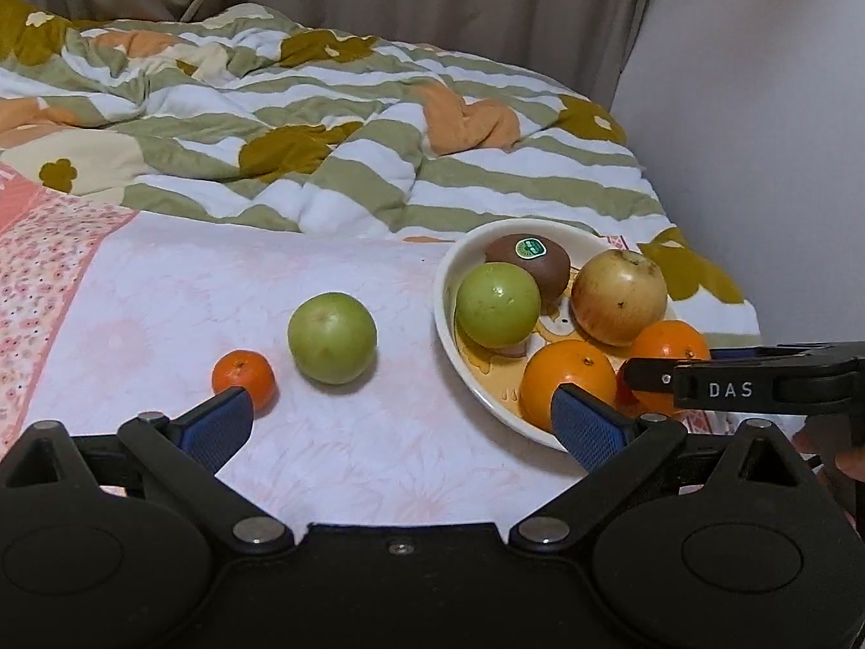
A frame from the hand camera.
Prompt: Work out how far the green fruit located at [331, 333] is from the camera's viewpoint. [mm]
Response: 265 mm

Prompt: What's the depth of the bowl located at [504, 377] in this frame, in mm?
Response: 306 mm

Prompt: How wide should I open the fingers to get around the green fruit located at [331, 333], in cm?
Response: 5 cm

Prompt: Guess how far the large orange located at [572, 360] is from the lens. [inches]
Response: 10 in

